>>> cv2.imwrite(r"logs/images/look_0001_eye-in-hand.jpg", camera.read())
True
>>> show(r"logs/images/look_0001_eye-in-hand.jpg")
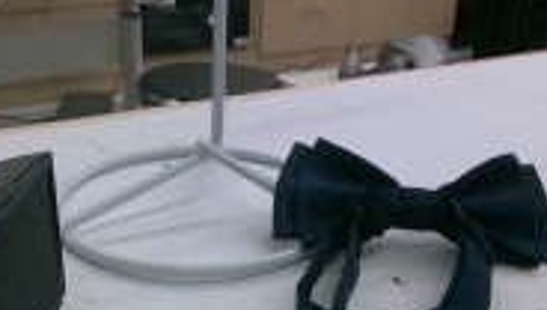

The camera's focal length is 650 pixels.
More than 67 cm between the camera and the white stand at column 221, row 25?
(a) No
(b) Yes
(a)
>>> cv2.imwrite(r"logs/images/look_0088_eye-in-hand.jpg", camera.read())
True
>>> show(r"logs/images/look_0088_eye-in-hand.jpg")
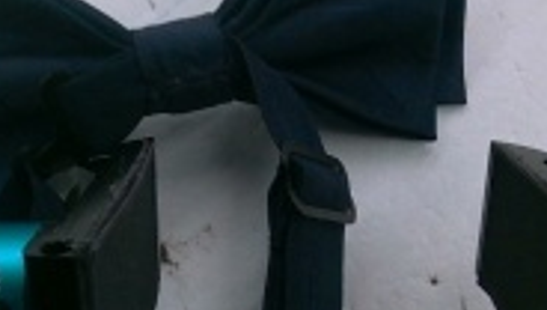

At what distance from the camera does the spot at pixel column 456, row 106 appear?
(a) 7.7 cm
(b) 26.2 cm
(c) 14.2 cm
(c)
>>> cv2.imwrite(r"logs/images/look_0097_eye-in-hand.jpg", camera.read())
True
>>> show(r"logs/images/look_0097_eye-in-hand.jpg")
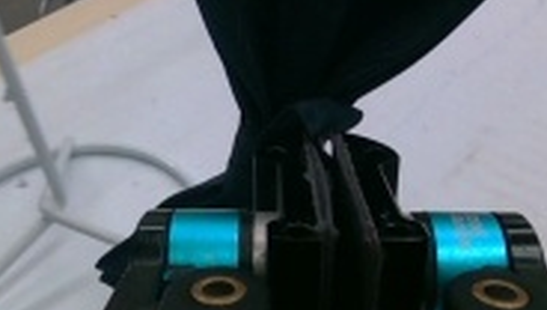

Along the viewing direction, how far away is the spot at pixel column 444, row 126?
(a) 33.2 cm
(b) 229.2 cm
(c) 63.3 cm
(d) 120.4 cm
(a)
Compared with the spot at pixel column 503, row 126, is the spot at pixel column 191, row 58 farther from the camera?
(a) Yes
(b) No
(a)
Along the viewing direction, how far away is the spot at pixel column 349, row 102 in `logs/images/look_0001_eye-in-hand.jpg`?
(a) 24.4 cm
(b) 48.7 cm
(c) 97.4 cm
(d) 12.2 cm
(b)
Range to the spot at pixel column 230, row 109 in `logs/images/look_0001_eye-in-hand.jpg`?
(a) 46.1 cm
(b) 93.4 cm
(a)
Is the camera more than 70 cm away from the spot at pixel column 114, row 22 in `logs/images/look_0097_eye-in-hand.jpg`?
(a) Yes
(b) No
(b)
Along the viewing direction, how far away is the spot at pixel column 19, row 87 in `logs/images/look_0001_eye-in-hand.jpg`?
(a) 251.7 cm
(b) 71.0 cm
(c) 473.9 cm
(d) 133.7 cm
(a)
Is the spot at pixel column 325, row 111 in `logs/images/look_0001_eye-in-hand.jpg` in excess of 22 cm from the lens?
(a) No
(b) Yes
(b)
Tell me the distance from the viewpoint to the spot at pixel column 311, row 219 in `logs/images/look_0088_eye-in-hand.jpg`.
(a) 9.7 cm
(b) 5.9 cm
(a)
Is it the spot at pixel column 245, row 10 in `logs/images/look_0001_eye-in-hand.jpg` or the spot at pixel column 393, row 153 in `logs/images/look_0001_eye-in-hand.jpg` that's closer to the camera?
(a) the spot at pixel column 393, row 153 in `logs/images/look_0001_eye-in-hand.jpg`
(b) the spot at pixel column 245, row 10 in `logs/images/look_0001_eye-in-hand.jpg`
(a)
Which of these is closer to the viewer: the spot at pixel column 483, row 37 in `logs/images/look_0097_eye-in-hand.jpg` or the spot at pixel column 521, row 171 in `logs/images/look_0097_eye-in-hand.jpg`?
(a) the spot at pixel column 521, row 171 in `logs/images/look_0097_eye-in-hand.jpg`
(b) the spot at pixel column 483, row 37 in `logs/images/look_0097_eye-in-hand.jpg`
(a)
